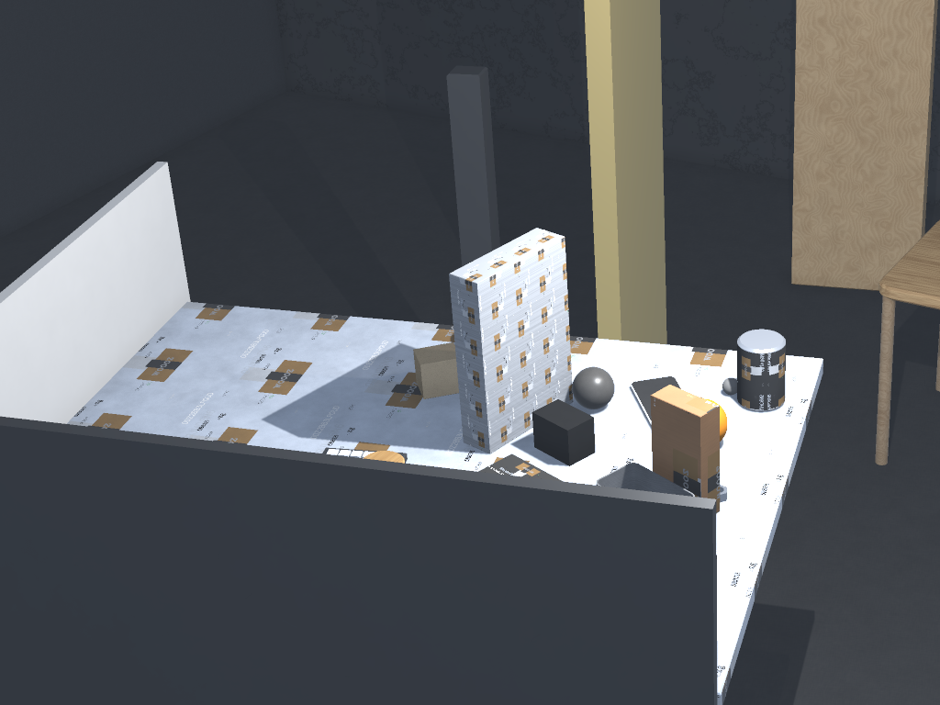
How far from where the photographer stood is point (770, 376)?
2.688m

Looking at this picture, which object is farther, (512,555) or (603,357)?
(603,357)

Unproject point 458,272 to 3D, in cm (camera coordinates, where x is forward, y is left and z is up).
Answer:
(256.7, 1.7, 11.7)

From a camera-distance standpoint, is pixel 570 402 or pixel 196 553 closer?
pixel 196 553

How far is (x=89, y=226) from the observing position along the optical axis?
2864mm

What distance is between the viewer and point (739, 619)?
7.450 feet

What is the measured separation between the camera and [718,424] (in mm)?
2419

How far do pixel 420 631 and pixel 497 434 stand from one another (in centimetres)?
59.0

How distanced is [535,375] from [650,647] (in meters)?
0.742

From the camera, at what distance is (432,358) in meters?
2.816

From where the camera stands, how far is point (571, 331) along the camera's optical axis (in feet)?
15.535

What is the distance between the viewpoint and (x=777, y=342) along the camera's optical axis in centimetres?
268.4

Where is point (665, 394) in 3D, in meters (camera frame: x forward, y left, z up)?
(2.443, -0.273, -0.058)

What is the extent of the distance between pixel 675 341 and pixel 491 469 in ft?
7.283

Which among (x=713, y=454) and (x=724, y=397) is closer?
(x=713, y=454)

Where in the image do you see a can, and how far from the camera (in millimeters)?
[761,370], 2682 millimeters

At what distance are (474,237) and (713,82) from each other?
1929mm

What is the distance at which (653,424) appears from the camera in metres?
2.465
